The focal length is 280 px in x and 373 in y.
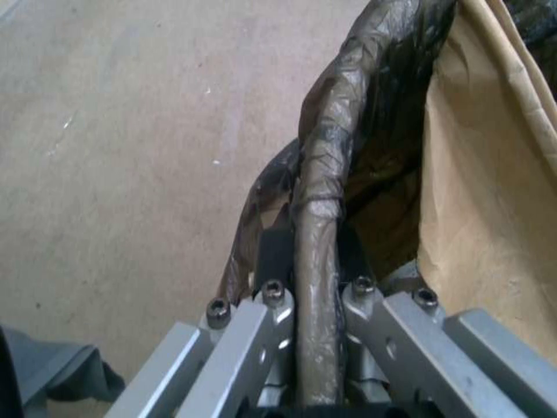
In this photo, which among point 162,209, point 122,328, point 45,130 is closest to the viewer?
point 122,328

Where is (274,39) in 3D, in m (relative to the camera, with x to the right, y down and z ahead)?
(-0.013, -0.410, 0.899)

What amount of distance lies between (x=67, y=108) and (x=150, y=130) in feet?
0.797

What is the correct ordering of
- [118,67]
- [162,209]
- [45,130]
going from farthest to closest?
[118,67] > [45,130] > [162,209]

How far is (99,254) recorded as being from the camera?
566mm

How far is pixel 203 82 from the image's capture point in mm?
802

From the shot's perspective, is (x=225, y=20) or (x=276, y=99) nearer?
(x=276, y=99)

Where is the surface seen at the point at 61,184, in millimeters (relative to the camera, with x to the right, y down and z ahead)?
(-491, -46, 637)

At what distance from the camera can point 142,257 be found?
567mm

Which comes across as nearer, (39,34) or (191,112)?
(191,112)

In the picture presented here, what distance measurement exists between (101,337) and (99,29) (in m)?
0.788

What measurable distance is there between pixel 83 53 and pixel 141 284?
2.125ft

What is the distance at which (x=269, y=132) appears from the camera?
722 mm

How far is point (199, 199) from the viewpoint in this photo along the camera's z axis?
629mm

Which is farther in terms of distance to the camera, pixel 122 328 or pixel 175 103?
pixel 175 103

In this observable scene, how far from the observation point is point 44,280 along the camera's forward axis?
0.540 metres

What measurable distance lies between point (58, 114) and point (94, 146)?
0.150 meters

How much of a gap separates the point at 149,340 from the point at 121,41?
2.425 feet

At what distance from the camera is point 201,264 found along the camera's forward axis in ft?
1.848

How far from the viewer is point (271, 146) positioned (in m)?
0.700

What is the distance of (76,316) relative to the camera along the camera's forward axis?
513 mm

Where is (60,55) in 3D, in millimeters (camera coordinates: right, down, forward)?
(-658, -355, 846)

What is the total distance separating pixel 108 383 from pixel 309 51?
0.810 meters
